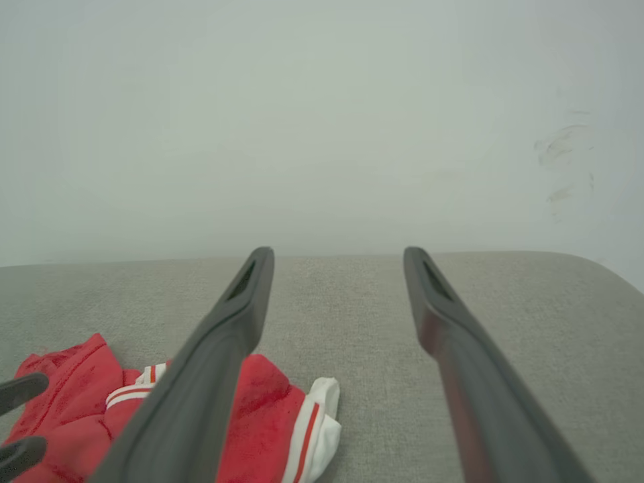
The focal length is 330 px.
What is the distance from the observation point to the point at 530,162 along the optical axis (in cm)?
55.7

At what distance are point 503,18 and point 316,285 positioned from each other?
483 mm

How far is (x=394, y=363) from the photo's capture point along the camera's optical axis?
29.2 cm

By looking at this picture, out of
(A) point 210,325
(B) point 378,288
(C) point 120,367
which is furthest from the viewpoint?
(B) point 378,288

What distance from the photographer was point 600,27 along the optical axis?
1.492 feet

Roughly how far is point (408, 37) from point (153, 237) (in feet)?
2.040

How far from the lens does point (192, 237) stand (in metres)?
0.701

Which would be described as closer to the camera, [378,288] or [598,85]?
[378,288]

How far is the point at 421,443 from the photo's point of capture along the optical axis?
22.9cm

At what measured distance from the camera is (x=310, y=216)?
25.52 inches

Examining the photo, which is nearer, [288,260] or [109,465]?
[109,465]

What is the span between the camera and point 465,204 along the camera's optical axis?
60.6 centimetres

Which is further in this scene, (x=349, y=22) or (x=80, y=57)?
(x=80, y=57)

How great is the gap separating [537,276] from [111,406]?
456 millimetres

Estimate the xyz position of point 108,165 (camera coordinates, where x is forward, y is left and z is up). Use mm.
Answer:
(643, 416, 149)

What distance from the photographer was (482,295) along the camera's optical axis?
37.1 centimetres

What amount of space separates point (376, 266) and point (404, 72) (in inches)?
12.54

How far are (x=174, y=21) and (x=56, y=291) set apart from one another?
17.51 inches

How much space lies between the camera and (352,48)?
508 mm

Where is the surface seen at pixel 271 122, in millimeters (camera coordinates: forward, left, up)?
(573, 88, 209)

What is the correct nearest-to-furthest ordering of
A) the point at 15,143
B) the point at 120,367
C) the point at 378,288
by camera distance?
the point at 120,367 → the point at 378,288 → the point at 15,143

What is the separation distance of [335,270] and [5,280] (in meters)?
0.521

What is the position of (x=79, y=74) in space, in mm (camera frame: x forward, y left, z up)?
(569, 425, 292)
